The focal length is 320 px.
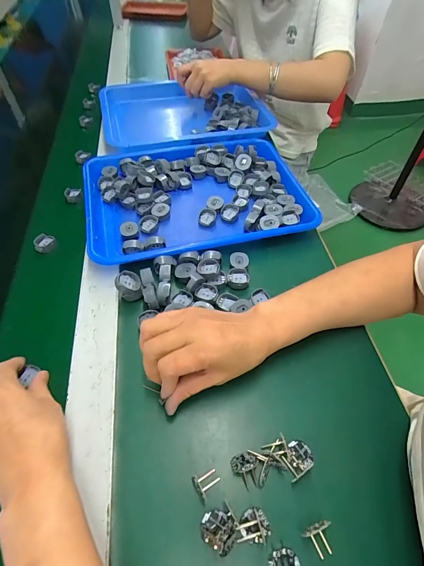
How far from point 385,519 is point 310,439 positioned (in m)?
0.080

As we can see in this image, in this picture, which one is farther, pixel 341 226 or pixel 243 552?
pixel 341 226

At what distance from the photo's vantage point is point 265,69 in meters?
0.626

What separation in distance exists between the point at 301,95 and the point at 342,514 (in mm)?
705

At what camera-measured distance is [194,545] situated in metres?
0.261

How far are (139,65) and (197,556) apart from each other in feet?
4.997

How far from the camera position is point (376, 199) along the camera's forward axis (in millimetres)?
1628

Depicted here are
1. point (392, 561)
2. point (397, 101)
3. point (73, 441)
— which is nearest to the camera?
point (392, 561)

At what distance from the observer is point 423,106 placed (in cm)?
218.2

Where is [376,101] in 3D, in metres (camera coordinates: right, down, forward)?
(1.078, -1.190, 2.099)

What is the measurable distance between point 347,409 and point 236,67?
2.154 feet

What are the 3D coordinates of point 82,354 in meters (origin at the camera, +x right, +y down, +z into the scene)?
(-0.146, 0.080, 0.360)

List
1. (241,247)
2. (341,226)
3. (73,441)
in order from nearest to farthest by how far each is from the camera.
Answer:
(73,441) < (241,247) < (341,226)

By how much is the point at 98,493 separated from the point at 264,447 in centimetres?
15.5

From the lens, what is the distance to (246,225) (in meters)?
0.467

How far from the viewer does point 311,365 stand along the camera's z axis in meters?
0.349

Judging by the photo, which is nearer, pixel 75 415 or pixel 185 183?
pixel 75 415

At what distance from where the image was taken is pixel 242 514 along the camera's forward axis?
27.5 centimetres

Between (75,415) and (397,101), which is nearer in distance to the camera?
(75,415)

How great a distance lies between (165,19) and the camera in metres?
1.129

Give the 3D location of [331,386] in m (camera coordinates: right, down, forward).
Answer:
(0.125, 0.109, 0.336)

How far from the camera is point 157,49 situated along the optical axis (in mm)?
1214

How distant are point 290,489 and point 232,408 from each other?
8.5 centimetres
